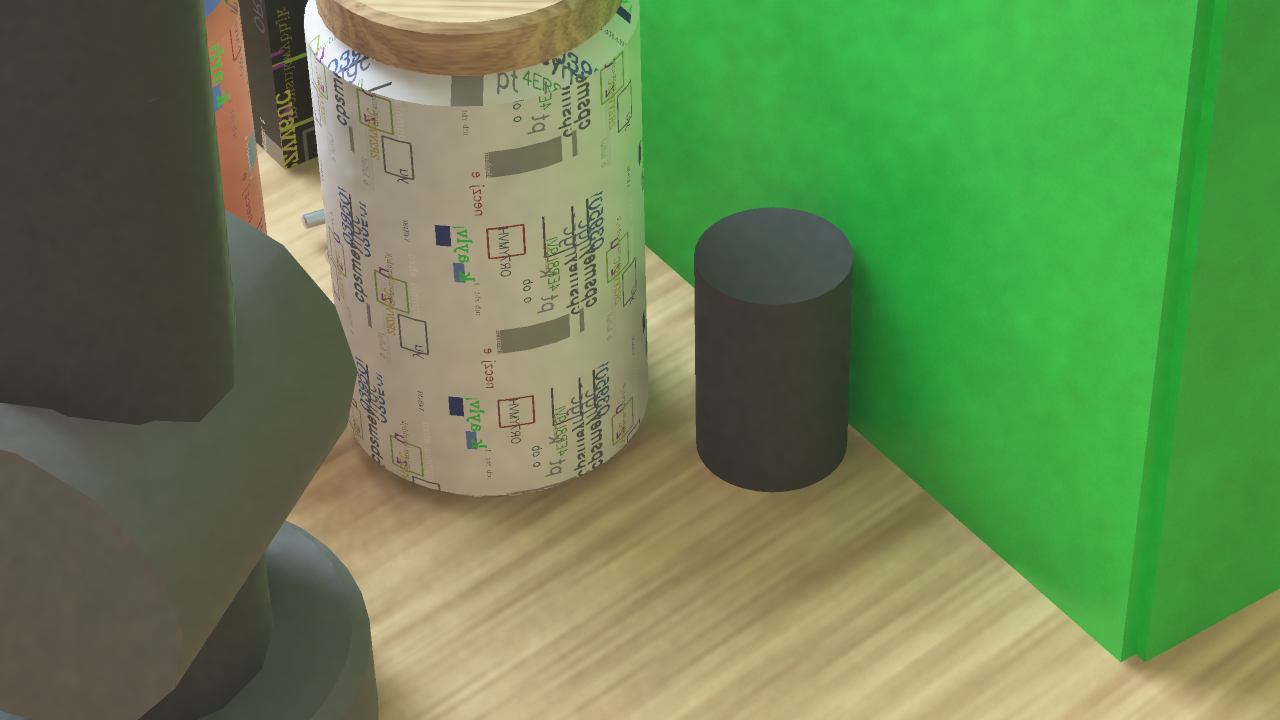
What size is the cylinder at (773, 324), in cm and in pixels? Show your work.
Physical size ≈ 7.5 cm
Edge pixels: (773, 207), (773, 491)
Apparent size = 491 - 207 = 284 px
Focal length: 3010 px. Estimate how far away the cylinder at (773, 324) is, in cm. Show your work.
Distance from the camera = focal length × physical size / apparent size = 3010 × 7.5 / 284 = 79.5 cm
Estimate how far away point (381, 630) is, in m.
0.757
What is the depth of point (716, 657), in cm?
74.7
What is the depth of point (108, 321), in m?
0.607
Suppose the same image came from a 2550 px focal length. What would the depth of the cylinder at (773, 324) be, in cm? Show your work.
Distance from the camera = focal length × physical size / apparent size = 2550 × 7.5 / 284 = 67.3 cm
